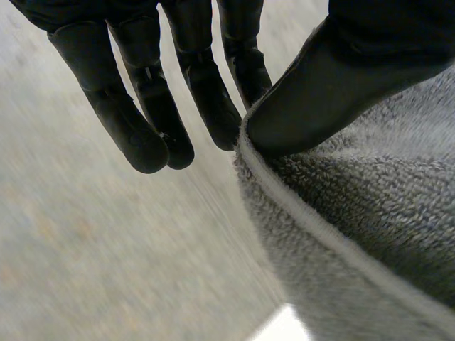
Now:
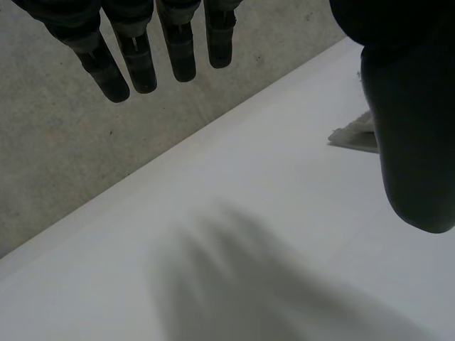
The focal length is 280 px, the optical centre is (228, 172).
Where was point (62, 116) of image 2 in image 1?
[140, 330]
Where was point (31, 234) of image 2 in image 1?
out of view
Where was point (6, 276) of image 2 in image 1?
out of view
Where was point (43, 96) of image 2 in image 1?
[124, 313]
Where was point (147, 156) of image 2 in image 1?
out of view
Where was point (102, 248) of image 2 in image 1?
out of view
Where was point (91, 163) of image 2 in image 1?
out of view
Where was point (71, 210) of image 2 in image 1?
out of view
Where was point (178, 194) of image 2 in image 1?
out of view
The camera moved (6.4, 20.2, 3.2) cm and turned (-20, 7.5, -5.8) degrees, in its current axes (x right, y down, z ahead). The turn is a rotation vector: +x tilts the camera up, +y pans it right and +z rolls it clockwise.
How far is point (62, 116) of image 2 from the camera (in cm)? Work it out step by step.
Match in image 1: (140, 330)
Lens distortion: small
With the camera's turn undone = (140, 330) rotated by (20, -7.5, 5.8) degrees = (101, 213)
Disparity in y = 213 - 116 = 97 px
Pixels from centre = 213 - 172 = 41 px
Depth = (focal length · move down - pixels from centre · move ahead) / disparity = (280 · 20.2 - 41 · 3.2) / 97 = (5656 - 131.2) / 97 = 5524.8 / 97 = 57.0 cm
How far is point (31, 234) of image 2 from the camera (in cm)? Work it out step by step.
Match in image 1: out of view, so can't triangulate
Depth by eye ≈ 56.9 cm
